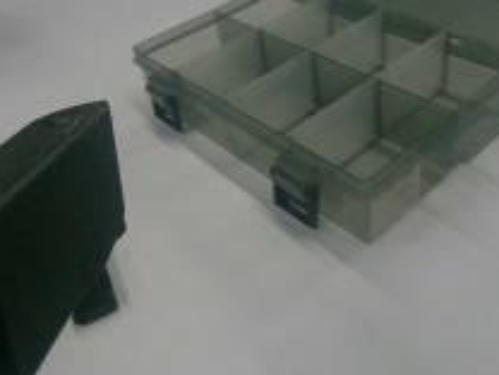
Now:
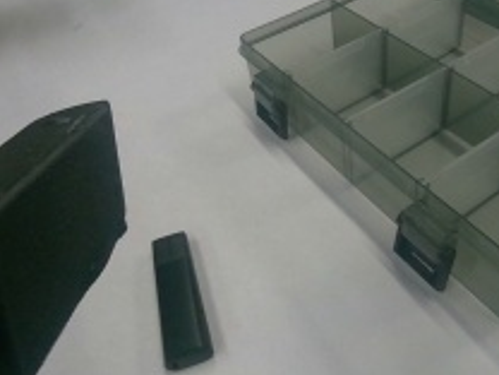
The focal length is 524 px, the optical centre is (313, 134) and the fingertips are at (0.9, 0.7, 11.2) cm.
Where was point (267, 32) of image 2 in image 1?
[159, 42]
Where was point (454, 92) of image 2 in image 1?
[322, 73]
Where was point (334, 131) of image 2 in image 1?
[216, 110]
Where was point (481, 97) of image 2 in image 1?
[349, 77]
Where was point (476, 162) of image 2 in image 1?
[335, 119]
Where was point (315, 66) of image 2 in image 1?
[201, 64]
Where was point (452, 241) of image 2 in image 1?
[313, 179]
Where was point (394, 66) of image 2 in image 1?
[273, 61]
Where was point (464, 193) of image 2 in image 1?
[330, 148]
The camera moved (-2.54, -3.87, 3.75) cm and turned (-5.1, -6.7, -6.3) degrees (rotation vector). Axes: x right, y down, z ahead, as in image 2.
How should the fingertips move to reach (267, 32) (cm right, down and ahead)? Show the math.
Match in image 1: (159, 42)
Lens distortion: small
Without the rotation = (159, 42) rotated by (5.1, 6.7, 6.3) degrees = (234, -17)
Shift in y = -17 - 32 = -49 px
Pixels from centre = -17 - 134 = -151 px
Depth = (focal length * move down - pixels from centre * move ahead) / shift = (524 * (-3.87) - (-151) * 3.75) / (-49) = (-2027.88 - (-566.25)) / (-49) = -1461.63 / (-49) = 29.8 cm
Right of the camera = (x - centre x) * depth / focal length = (267 - 313) * 29.8 / 524 = -2.6 cm
Down from the camera = (y - centre y) * depth / focal length = (32 - 134) * 29.8 / 524 = -5.8 cm
From the fingertips = (right, down, depth) - fingertips = (-2.6, -5.8, 29.8) - (0.9, 0.7, 11.2) = (-3.5, -6.5, 18.6) cm
Between the fingers? no
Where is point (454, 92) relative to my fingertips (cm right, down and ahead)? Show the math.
Match in image 1: (322, 73)
Lens distortion: small
Without the rotation = (322, 73) rotated by (5.1, 6.7, 6.3) degrees = (394, 29)
Shift in y = 29 - 92 = -63 px
Pixels from centre = 29 - 134 = -105 px
Depth = (focal length * move down - pixels from centre * move ahead) / shift = (524 * (-3.87) - (-105) * 3.75) / (-63) = (-2027.88 - (-393.75)) / (-63) = -1634.13 / (-63) = 25.9 cm
Right of the camera = (x - centre x) * depth / focal length = (454 - 313) * 25.9 / 524 = 7.0 cm
Down from the camera = (y - centre y) * depth / focal length = (92 - 134) * 25.9 / 524 = -2.1 cm
From the fingertips = (right, down, depth) - fingertips = (7.0, -2.1, 25.9) - (0.9, 0.7, 11.2) = (6.1, -2.8, 14.7) cm
Between the fingers? no
